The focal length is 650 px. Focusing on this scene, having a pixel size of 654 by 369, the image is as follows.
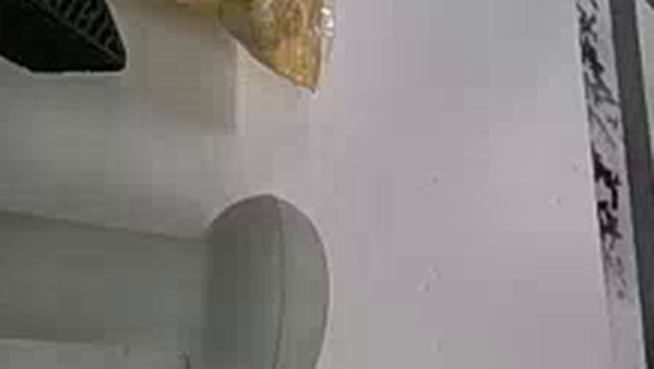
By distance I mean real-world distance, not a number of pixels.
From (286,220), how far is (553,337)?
287 millimetres

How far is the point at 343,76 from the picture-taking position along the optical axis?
324mm

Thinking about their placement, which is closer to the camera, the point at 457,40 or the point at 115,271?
the point at 115,271

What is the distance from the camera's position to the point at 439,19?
0.400 meters

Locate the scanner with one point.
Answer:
(262, 307)

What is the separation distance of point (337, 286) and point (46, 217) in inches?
5.07

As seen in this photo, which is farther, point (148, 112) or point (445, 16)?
point (445, 16)

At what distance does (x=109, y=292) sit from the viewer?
19.7 centimetres

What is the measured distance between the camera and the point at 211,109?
26.3 centimetres

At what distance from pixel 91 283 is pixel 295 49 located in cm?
11.1

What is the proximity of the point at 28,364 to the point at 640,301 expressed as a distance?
8.774 feet

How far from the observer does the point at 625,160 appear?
8.678 ft

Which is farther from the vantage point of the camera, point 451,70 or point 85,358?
point 451,70

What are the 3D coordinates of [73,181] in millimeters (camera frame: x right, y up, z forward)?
(-81, 1, 216)

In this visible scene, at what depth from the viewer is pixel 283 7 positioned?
23.7 centimetres

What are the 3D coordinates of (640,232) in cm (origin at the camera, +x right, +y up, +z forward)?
(130.3, -19.7, 261.8)

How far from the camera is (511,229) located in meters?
0.407

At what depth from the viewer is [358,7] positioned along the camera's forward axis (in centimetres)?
34.6
